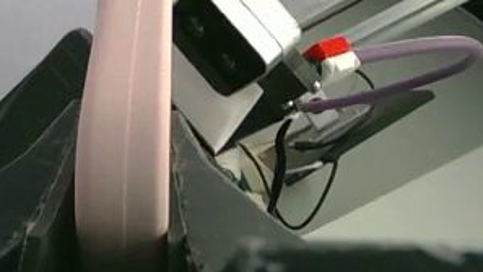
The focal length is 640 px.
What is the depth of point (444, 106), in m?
3.108
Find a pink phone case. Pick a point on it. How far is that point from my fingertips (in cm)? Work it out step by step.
Where the fingertips would meet: at (127, 120), depth ≈ 14.9 cm
Pink phone case: at (126, 105), depth ≈ 9.5 cm
Forward = object depth - fingertip depth = 9.5 - 14.9 = -5.4 cm
Right of the fingertips ≈ 0.2 cm
Down from the fingertips ≈ -0.8 cm
Straight-line distance = sqrt(forward^2 + right^2 + down^2) = sqrt((-5.4)^2 + 0.2^2 + (-0.8)^2) = 5.5 cm
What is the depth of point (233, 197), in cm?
9.2
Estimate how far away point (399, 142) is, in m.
3.035
